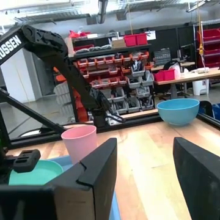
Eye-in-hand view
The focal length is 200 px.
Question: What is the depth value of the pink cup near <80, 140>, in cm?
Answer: 45.8 cm

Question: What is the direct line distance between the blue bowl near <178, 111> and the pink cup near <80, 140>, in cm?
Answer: 35.3 cm

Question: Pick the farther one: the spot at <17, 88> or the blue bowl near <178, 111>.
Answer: the spot at <17, 88>

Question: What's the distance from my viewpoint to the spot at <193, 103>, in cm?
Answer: 70.0 cm

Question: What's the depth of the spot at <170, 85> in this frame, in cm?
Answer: 263.8 cm

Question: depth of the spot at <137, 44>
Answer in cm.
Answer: 230.1 cm

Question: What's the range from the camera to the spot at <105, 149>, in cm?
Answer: 8.8 cm

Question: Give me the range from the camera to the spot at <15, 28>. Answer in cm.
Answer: 44.9 cm

